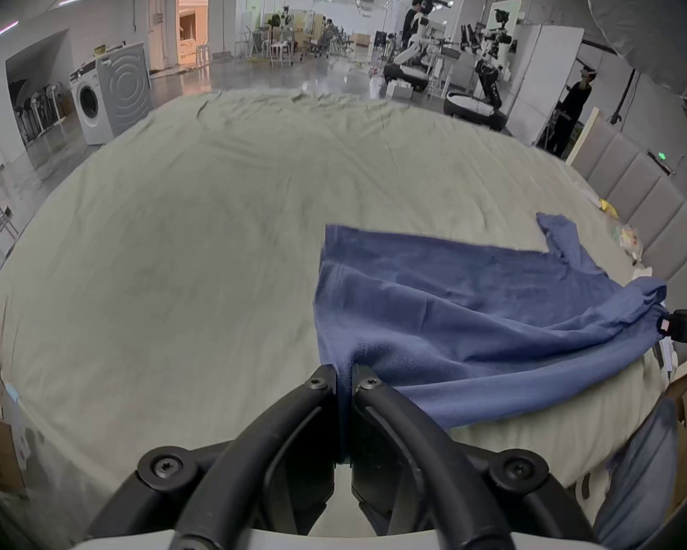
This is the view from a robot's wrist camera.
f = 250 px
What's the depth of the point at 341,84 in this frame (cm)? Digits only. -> 288.8
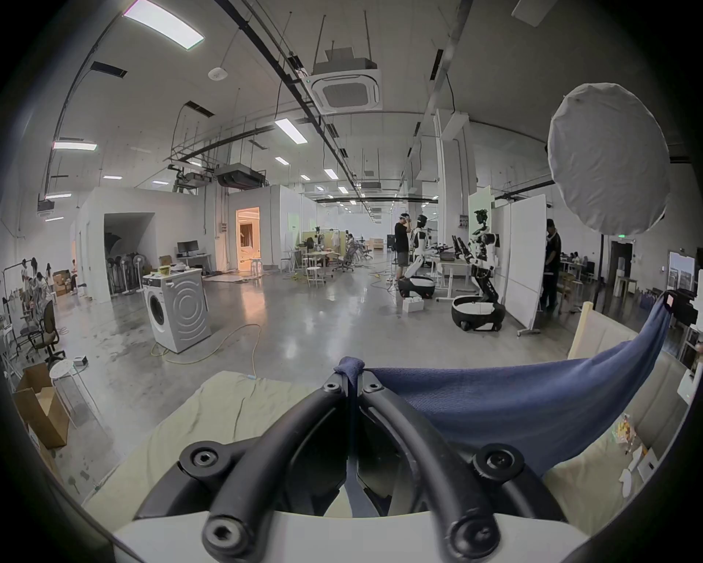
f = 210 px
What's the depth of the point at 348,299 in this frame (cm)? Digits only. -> 397.4
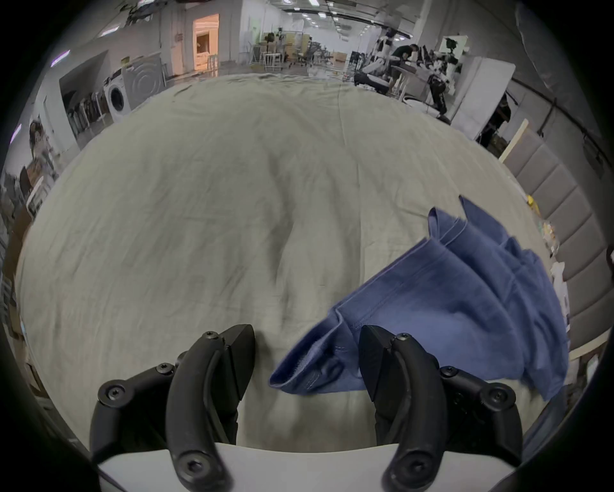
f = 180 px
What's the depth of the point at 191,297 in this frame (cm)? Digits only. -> 10.2
